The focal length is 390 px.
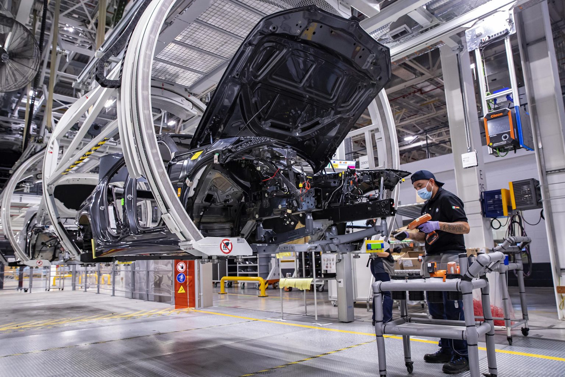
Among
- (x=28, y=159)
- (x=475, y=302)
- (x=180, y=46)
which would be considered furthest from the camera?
(x=28, y=159)

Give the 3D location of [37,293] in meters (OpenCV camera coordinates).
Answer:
(-10.34, 4.44, 16.56)

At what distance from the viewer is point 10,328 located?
6777mm

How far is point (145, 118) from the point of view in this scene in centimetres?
280

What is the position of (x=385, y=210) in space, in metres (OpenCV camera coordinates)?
(0.85, 0.18, 3.26)

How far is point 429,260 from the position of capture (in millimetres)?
3871

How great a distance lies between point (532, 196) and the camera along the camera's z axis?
6.07 metres

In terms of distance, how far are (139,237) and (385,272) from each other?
3241mm

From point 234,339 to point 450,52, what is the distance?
624 cm

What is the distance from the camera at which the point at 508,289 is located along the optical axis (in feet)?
36.7

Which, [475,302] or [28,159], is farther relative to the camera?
[28,159]

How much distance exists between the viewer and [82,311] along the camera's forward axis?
9.16 m

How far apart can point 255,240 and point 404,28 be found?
3.82 meters

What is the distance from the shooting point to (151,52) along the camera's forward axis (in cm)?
286

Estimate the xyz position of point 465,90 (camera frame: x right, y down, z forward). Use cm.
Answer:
(322, -174, 693)

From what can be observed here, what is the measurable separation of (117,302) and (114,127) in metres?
9.49

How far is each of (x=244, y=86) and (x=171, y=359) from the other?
2.90 metres

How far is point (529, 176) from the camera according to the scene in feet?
35.1

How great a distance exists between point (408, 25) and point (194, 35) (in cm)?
293

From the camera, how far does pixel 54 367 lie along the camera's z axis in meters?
3.94

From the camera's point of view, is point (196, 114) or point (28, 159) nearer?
point (196, 114)

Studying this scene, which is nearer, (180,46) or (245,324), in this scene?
(180,46)

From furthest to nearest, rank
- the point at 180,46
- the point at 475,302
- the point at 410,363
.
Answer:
the point at 475,302
the point at 180,46
the point at 410,363
